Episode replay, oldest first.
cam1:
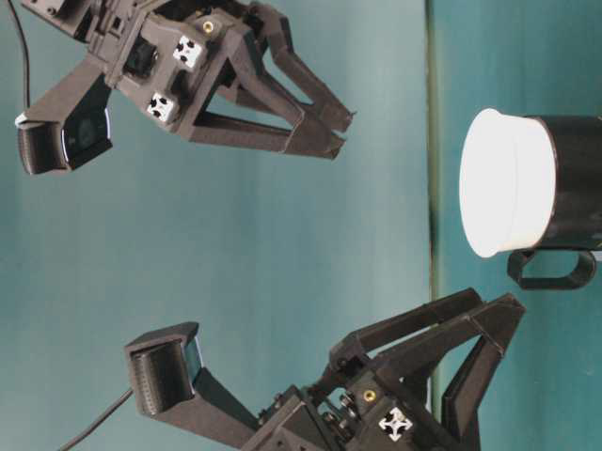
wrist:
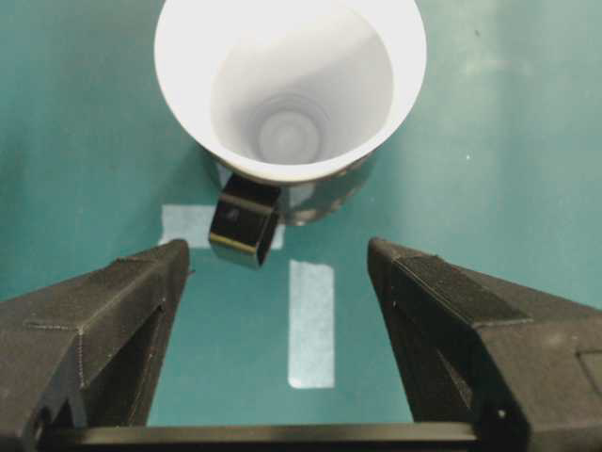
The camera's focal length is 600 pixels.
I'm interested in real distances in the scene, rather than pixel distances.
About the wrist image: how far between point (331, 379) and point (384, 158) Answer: 9.6 cm.
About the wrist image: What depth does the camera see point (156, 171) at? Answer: 25.9 cm.
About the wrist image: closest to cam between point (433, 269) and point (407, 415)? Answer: Point (433, 269).
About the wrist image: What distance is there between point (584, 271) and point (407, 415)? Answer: 9.5 cm.
